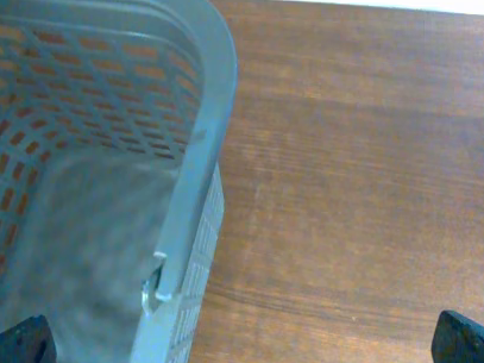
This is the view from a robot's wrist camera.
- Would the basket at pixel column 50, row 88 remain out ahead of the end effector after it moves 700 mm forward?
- No.
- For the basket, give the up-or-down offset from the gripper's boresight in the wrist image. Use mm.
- According to the wrist camera, the basket sits relative to the claw's center line at 8 mm up.
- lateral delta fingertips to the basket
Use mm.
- Measured sideways from the fingers, the position of the basket is 179 mm to the left.
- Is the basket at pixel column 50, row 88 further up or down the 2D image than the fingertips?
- The basket at pixel column 50, row 88 is further up in the 2D image.
